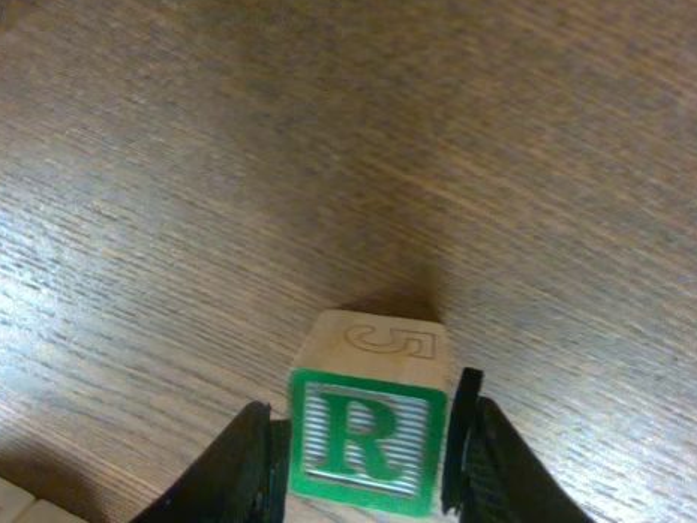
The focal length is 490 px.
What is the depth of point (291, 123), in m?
0.109
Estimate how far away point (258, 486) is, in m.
0.077
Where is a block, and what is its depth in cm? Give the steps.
Pixel: (369, 370)
Endpoints: (291, 402), (444, 422)
Apparent size = sqrt((444 - 291)^2 + (422 - 402)^2) = 154 px
Actual size ≈ 2.9 cm
Depth = focal length * actual size / apparent size = 490 * 2.9 / 154 = 9.2 cm
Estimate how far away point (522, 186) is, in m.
0.104
